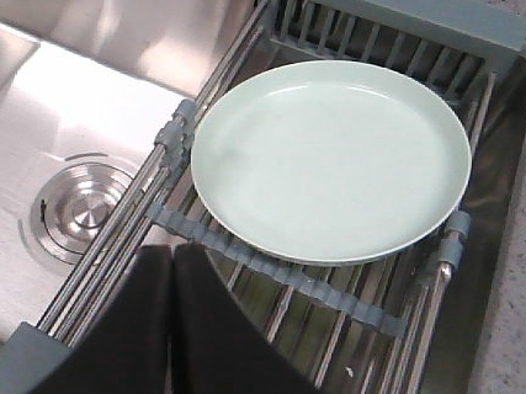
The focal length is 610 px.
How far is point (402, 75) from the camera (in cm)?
44.7
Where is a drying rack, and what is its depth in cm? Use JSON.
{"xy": [362, 321], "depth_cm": 38.9}
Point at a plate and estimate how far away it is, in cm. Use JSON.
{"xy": [331, 161], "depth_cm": 43.5}
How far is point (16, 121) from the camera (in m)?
0.646
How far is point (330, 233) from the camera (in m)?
0.392
